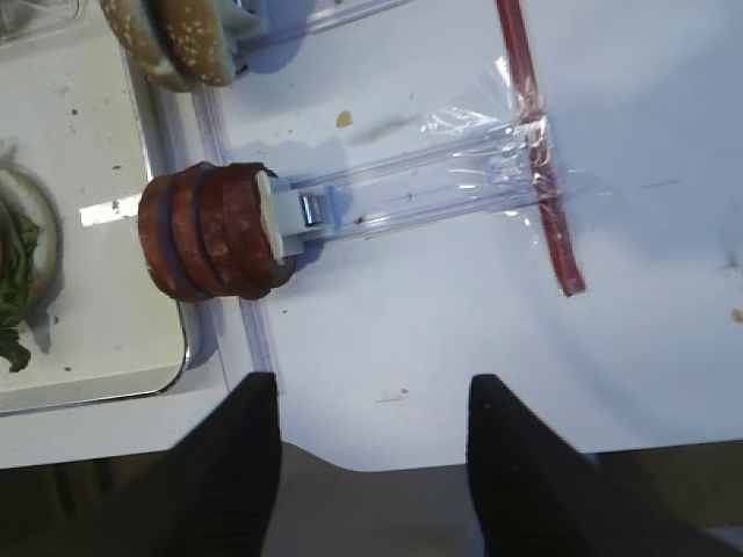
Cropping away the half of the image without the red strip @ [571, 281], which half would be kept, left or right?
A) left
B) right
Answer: B
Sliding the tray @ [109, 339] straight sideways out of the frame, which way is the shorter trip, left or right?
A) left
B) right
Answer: A
